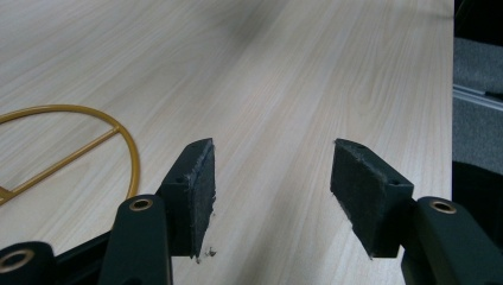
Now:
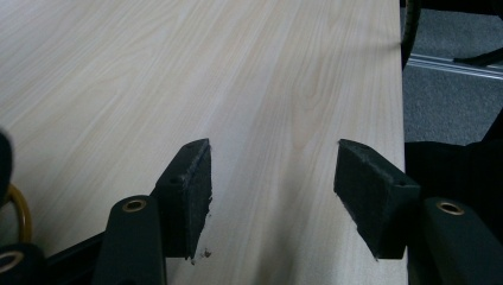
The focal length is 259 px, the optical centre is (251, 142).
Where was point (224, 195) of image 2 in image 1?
[284, 178]
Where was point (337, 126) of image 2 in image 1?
[389, 133]
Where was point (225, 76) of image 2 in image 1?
[286, 74]
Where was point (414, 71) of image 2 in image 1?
hidden
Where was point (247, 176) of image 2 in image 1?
[305, 164]
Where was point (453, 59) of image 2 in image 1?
[485, 93]
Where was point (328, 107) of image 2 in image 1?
[381, 115]
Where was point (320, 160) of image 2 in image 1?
hidden
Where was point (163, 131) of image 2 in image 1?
[228, 114]
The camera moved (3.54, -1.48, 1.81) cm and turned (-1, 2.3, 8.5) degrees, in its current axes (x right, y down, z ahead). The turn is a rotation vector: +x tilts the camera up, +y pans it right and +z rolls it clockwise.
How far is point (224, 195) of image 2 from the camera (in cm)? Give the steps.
Same point in image 1: (284, 178)
Lens distortion: small
With the camera's turn undone = (284, 178) rotated by (1, -2.3, -8.5) degrees = (278, 169)
Shift in x = 278 - 224 = 54 px
Pixels from centre = 278 - 251 = 27 px
Depth = (focal length * move right - pixels from centre * move ahead) / shift = (259 * 3.54 - 27 * 1.81) / 54 = (916.86 - 48.87) / 54 = 867.99 / 54 = 16.1 cm
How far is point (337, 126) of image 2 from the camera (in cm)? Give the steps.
Same point in image 1: (389, 133)
Lens distortion: small
With the camera's turn undone = (389, 133) rotated by (1, -2.3, -8.5) degrees = (373, 110)
Shift in x = 373 - 337 = 36 px
Pixels from centre = 373 - 251 = 122 px
Depth = (focal length * move right - pixels from centre * move ahead) / shift = (259 * 3.54 - 122 * 1.81) / 36 = (916.86 - 220.82) / 36 = 696.04 / 36 = 19.3 cm
